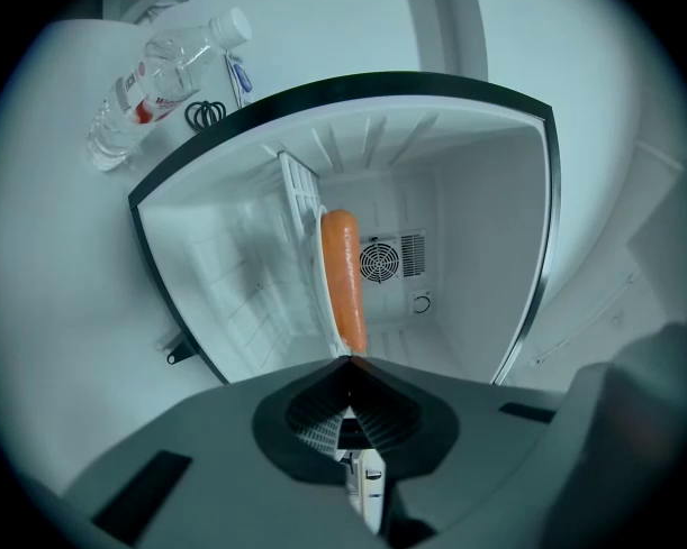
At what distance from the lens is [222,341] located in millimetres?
218

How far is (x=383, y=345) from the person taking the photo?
1.154 ft

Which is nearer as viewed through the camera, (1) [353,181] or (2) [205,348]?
(2) [205,348]

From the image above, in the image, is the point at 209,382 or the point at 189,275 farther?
the point at 209,382

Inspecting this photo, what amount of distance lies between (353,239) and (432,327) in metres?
0.31

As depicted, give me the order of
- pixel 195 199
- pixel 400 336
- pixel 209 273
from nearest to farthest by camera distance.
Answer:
1. pixel 195 199
2. pixel 209 273
3. pixel 400 336

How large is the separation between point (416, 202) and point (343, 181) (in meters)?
0.14

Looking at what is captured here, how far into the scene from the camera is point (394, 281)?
0.35 metres

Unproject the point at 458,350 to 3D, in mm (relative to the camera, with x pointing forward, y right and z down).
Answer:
(274, 220, 148)

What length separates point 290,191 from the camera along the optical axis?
0.14m

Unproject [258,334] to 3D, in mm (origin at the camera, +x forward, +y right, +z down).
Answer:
(304, -168, 117)

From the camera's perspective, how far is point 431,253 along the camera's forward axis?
1.068 ft

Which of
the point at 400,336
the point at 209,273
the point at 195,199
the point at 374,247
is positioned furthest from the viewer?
the point at 400,336

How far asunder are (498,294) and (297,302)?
38.2 cm

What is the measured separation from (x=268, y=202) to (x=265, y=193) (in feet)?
0.09

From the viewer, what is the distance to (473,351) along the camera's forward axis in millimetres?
231

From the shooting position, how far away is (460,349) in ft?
0.88

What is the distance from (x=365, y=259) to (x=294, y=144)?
246mm

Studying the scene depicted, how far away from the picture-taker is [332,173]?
0.25 metres

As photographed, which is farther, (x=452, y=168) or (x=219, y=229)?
(x=219, y=229)

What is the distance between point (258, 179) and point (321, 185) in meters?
0.13

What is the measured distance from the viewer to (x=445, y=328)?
12.82 inches

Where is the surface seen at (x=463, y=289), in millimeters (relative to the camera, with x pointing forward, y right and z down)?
(255, 206, 26)
